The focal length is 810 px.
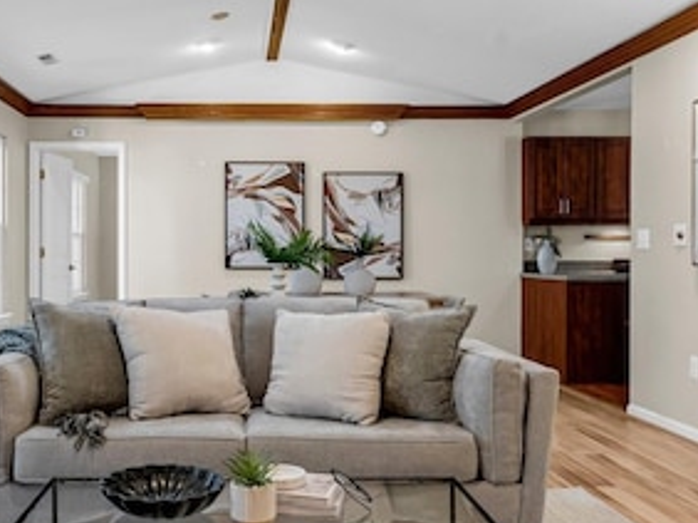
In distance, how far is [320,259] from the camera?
14.6 ft

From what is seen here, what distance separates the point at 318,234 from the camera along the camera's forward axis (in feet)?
23.7

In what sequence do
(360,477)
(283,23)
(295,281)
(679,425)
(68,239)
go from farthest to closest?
(68,239) > (283,23) > (679,425) > (295,281) > (360,477)

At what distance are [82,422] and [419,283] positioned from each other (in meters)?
5.01

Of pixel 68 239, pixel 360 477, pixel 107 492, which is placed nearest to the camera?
pixel 107 492

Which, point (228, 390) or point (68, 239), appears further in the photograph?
point (68, 239)

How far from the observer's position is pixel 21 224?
6.71m

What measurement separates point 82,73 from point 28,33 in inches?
47.7

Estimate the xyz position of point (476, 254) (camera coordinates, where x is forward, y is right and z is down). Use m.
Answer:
(7.42, 1.11, -0.06)

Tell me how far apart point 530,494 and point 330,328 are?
0.90m

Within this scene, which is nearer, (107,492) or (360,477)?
(107,492)

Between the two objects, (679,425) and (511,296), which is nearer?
(679,425)

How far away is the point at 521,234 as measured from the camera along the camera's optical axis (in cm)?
748

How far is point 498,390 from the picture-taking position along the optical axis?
2702mm

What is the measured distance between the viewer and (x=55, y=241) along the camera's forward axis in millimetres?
7076

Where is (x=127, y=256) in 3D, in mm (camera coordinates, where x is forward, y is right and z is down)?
(7074, -2001, -43)

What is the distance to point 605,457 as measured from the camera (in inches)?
168

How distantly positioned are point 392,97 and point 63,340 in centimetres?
498

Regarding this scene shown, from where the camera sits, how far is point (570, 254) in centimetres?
755

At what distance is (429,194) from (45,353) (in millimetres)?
4973

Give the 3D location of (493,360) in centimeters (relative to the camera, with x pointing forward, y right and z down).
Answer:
(277, 47, 33)

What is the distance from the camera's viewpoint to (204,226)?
7.16 metres

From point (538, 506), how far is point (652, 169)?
2.96 meters
